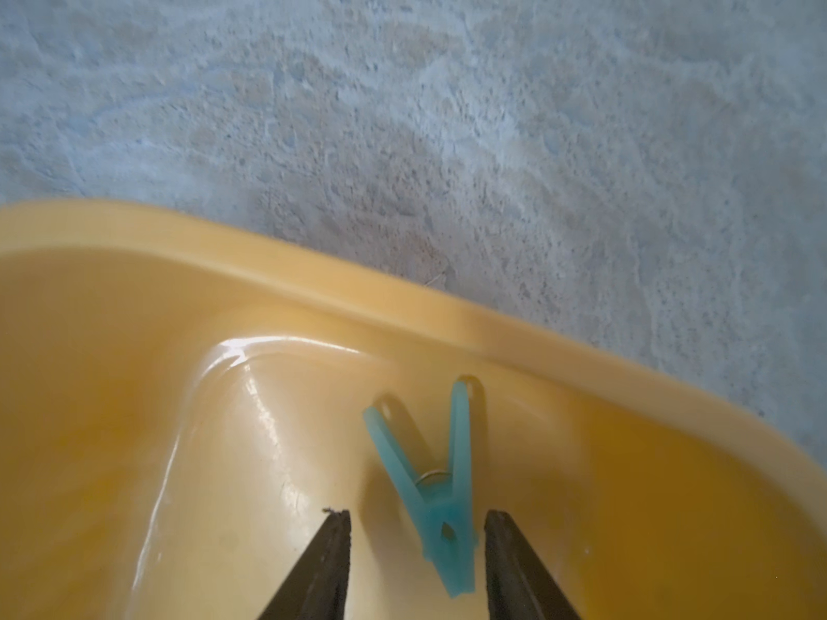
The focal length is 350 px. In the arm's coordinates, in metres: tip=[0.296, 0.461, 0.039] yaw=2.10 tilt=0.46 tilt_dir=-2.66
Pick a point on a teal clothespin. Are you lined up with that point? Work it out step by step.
Teal clothespin: at (437, 502)
Where the gripper would land: (418, 514)
Offset right in the image ≈ 0.005 m
Offset up in the image ≈ 0.003 m
Image right, in the arm's axes = (cos(yaw), sin(yaw)) = (cos(2.10), sin(2.10)) = (-0.505, 0.863)
Image up, in the arm's axes = (-sin(yaw), cos(yaw)) = (-0.863, -0.505)
Move = offset right · image right + offset up · image up = 0.005 · (-0.505, 0.863) + 0.003 · (-0.863, -0.505) = (-0.005, 0.003) m
Goal = tip + move = (0.296, 0.461) + (-0.005, 0.003) = (0.291, 0.464) m
Length of the move = √((-0.005)² + 0.003²) = 0.006 m
Lined up (within 0.02 m)? 0.006 < 0.02, so yes
